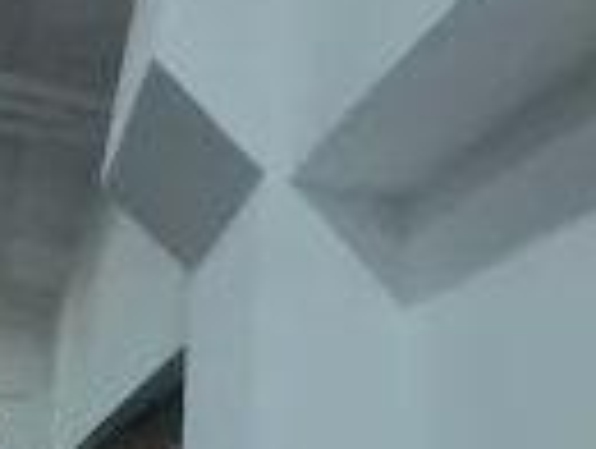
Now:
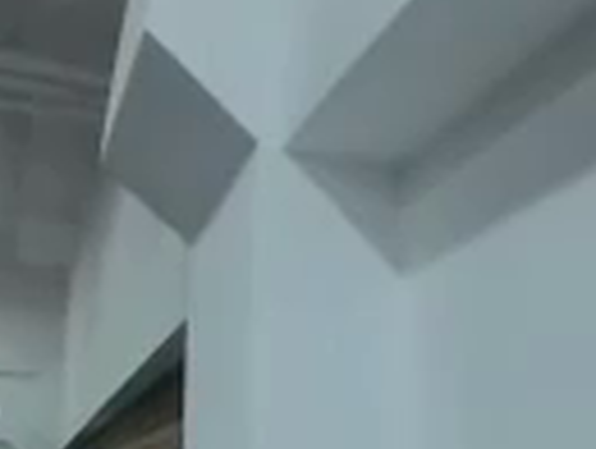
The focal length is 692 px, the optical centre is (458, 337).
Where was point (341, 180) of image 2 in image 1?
[345, 211]
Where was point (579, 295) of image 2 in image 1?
[589, 331]
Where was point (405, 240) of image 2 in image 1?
[410, 272]
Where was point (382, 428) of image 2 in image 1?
out of view
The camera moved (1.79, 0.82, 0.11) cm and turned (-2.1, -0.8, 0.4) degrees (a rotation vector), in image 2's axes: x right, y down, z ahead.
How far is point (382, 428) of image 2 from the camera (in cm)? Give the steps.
In image 1: out of view, so can't triangulate
Depth ≈ 80.7 cm
